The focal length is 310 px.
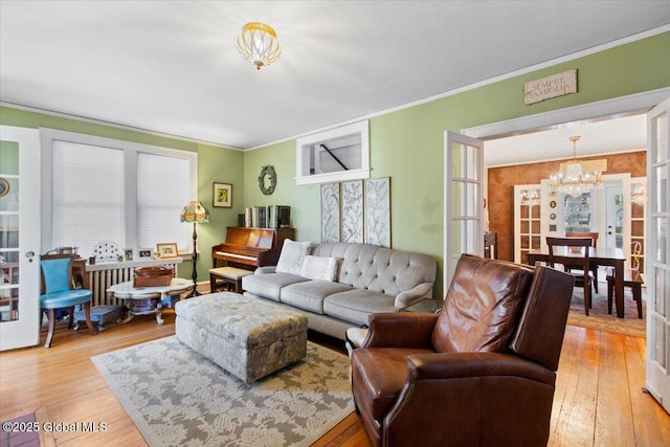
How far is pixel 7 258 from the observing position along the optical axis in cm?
296

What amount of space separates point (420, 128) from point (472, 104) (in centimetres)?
59

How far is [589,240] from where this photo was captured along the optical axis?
381cm

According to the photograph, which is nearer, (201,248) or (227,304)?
(227,304)

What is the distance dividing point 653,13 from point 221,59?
9.94ft

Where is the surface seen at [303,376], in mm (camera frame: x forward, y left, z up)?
(2426, 253, -1210)

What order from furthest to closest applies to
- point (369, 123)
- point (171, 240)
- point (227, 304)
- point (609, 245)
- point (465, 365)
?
point (609, 245), point (171, 240), point (369, 123), point (227, 304), point (465, 365)

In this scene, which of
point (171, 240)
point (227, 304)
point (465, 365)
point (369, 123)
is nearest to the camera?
point (465, 365)

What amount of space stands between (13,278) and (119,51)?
8.04ft

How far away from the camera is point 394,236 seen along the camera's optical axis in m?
3.70

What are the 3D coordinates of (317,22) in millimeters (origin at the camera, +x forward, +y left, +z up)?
(2045, 115, 1341)

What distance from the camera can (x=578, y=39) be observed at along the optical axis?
226 cm

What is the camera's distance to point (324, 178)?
14.5 ft

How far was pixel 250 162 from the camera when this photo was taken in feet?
18.4

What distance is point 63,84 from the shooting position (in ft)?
9.77

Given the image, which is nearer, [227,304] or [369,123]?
[227,304]

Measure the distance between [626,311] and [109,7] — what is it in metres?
6.18

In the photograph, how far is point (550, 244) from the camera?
13.9 ft

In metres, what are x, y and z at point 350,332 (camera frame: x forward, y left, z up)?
(2.20, -0.11, -0.78)

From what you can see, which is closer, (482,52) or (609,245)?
(482,52)

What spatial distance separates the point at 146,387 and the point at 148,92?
9.07 ft

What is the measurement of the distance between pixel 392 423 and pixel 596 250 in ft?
15.8

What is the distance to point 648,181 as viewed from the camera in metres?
2.26
